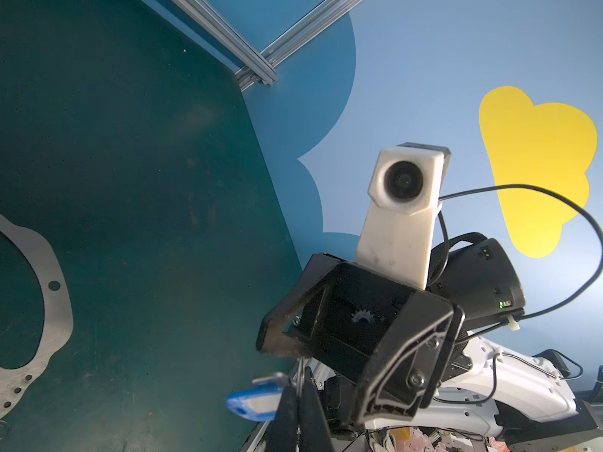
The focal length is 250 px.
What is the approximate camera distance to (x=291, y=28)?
68.4 cm

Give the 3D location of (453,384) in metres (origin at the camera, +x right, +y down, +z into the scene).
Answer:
(0.177, 0.172, 0.282)

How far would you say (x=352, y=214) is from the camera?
2.345ft

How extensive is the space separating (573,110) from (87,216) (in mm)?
841

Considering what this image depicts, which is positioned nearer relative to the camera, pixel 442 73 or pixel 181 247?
pixel 181 247

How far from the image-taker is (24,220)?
0.752 ft

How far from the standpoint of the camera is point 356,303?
165 mm

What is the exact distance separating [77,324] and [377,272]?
0.924ft

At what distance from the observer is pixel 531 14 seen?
0.552 meters

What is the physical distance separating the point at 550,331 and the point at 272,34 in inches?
36.86

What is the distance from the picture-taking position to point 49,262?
0.761 feet

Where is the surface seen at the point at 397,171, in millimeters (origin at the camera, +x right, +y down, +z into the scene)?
(53, -27, 145)

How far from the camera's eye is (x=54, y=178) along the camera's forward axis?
0.263 m

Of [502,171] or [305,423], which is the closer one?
[305,423]

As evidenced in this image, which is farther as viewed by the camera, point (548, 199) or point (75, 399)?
point (548, 199)

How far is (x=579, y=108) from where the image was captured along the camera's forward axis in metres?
0.534

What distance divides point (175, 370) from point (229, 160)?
0.399 meters

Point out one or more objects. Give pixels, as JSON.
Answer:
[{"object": "blue tag", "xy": [254, 400]}]
